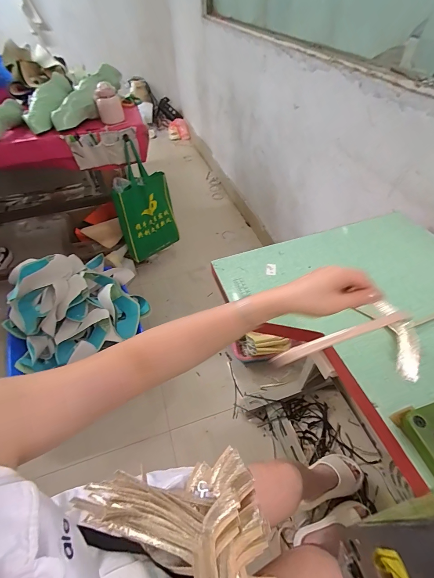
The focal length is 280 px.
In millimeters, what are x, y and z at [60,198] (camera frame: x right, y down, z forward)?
(-1282, -745, 2282)

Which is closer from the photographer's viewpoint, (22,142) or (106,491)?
(106,491)

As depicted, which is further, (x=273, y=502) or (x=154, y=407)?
(x=154, y=407)

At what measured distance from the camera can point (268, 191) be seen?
64.76 inches

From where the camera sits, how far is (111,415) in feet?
3.82

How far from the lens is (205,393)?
119.9 centimetres

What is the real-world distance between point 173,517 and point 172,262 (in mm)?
1390

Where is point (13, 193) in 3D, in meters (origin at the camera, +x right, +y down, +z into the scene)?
(-1.546, -0.728, 2.116)

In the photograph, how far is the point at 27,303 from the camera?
1.04 metres

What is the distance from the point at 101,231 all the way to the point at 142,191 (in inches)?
15.66

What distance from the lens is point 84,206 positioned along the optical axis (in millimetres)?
1919

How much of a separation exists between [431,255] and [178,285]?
1.23 m

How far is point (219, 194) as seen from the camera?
2.25m

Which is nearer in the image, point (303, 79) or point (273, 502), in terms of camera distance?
point (273, 502)

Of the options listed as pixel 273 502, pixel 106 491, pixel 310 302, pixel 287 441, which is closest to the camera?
pixel 310 302

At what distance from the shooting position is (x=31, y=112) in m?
1.17

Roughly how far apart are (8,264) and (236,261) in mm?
1768

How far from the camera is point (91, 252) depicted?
1.59 meters

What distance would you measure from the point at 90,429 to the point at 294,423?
0.81 meters

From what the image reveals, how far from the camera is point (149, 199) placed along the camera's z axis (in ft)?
4.50

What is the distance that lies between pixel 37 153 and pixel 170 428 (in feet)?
4.03

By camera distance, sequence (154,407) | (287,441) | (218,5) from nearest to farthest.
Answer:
(287,441)
(154,407)
(218,5)

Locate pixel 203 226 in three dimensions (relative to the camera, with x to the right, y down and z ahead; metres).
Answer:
(-0.098, -0.455, 2.034)
